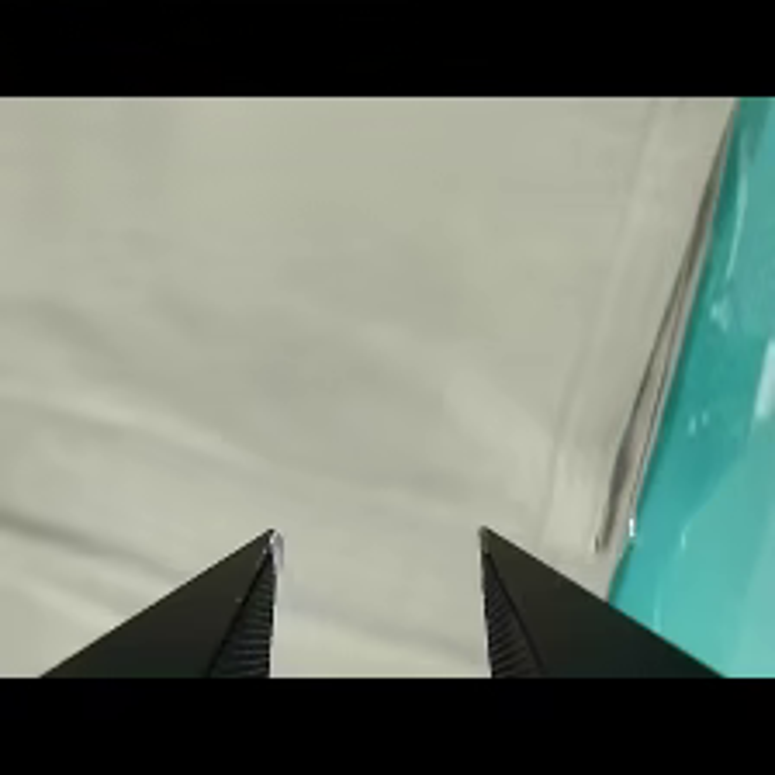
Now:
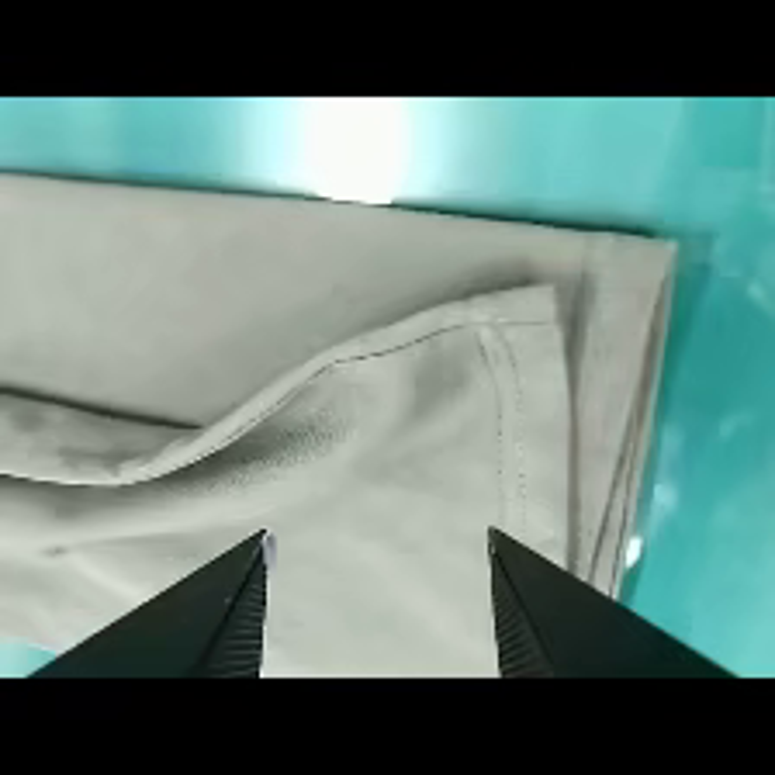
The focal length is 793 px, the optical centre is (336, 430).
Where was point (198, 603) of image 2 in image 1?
on the gripper
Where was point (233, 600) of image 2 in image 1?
on the gripper
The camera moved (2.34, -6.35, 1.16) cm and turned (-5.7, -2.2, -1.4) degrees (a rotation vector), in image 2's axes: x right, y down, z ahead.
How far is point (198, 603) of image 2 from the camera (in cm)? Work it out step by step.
In image 1: it moves with the camera, so can't triangulate
Estimated depth ≈ 12.9 cm
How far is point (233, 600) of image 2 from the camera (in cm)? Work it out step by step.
In image 1: it moves with the camera, so can't triangulate
Estimated depth ≈ 13.6 cm
